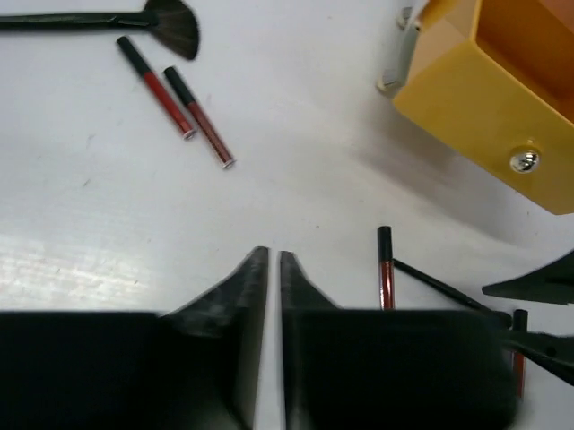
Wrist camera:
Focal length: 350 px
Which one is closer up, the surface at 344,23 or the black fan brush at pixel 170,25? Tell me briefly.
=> Closer: the black fan brush at pixel 170,25
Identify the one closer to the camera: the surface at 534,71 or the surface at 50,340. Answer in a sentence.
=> That's the surface at 50,340.
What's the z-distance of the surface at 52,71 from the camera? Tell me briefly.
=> About 28.3 cm from the camera.
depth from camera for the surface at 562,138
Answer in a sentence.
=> It's roughly 27.0 cm from the lens.
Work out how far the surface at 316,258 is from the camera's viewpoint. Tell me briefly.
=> Roughly 34.0 cm from the viewpoint.
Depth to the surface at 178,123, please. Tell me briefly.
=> 30.9 cm or so.
